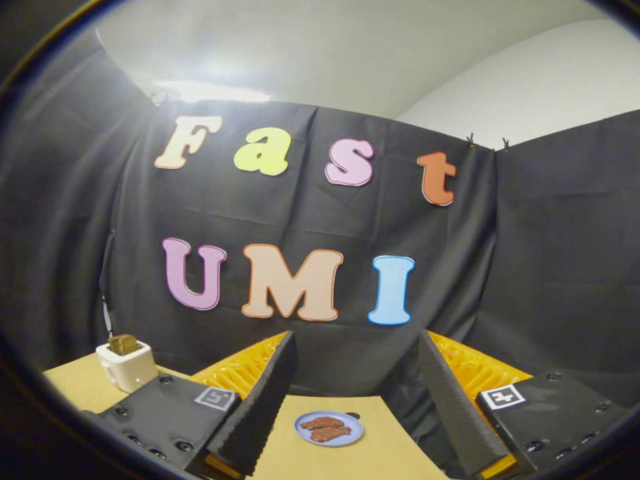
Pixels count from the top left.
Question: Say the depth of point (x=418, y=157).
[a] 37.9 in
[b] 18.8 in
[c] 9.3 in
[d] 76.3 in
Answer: a

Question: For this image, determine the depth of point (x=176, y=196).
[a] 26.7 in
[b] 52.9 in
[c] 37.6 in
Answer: c

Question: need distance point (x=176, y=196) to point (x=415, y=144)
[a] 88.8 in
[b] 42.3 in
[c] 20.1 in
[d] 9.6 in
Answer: b

